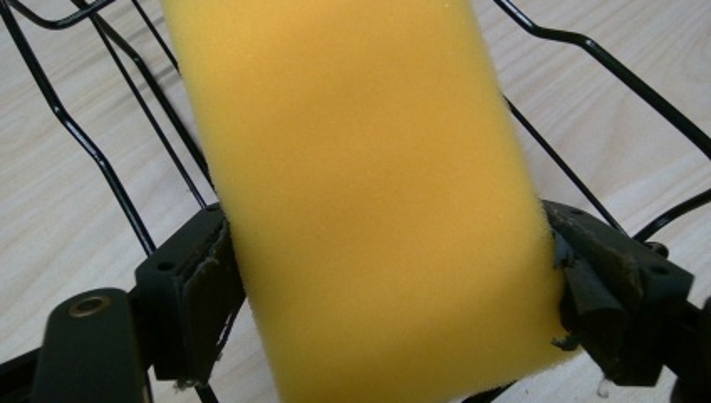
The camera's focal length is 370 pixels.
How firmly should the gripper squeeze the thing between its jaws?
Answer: Use a light, steady grip, since it is soft and will squash easily.
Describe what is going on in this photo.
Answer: A black two-jawed gripper is holding a yellow, foam-like sponge between its jaws. Behind it is a rack made of bent black wire, standing on a pale surface with a wood-like grain.
Compute the depth difference, pixel (146, 69) minus pixel (369, 192).
Answer: It's 9.9 cm deeper.
Tell me the distance from the viewpoint to pixel (66, 202).
Answer: Close to 16.5 cm.
depth from camera for the yellow sponge at pixel (369, 193)
Answer: 7.9 cm or so.
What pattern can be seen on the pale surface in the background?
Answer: It has a streaky wood-grain pattern.
